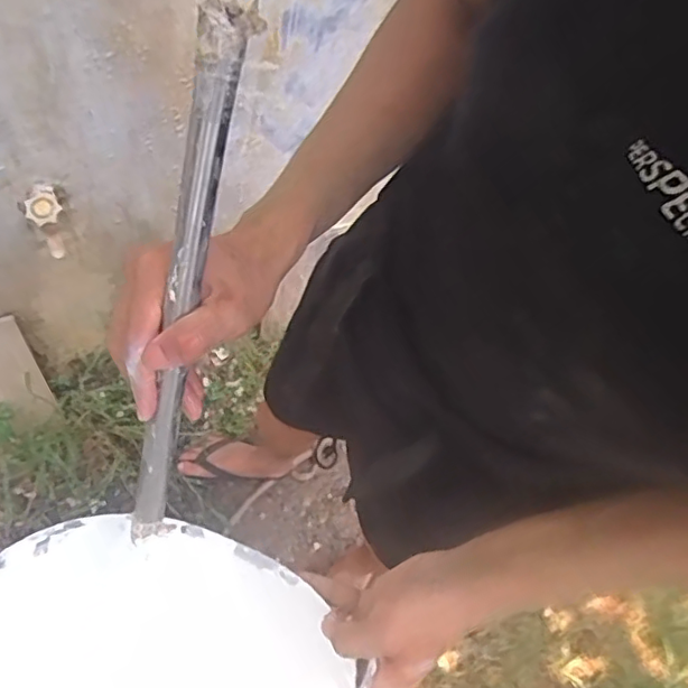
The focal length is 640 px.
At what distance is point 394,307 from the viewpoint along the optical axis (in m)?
0.456

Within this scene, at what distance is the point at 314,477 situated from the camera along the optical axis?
1423mm

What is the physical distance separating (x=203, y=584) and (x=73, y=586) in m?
0.091

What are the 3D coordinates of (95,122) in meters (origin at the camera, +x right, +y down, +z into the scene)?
(-0.323, -0.288, 0.791)

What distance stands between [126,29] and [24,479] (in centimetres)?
90.3

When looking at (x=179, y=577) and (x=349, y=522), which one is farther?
(x=349, y=522)

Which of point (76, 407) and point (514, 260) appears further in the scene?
point (76, 407)

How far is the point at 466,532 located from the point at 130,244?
0.774m

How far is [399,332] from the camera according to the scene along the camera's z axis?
0.458 metres

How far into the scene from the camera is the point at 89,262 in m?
1.017

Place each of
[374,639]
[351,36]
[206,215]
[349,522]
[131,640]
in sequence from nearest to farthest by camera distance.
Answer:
[206,215]
[374,639]
[131,640]
[351,36]
[349,522]

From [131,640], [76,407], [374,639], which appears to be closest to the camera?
[374,639]

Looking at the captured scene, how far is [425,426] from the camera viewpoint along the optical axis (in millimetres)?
460

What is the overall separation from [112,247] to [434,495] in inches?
29.30

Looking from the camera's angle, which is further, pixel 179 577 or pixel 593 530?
pixel 179 577

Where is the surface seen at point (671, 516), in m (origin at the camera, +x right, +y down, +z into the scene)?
(0.187, 0.099, 0.393)

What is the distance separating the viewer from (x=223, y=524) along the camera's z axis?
1313 millimetres

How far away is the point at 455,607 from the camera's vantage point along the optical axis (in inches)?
15.42

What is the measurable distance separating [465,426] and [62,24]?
0.593 meters

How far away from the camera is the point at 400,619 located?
390 mm

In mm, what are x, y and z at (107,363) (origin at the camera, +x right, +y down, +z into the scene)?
(-502, 42, 1301)

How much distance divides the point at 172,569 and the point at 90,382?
3.107 ft

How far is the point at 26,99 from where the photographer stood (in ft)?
2.280
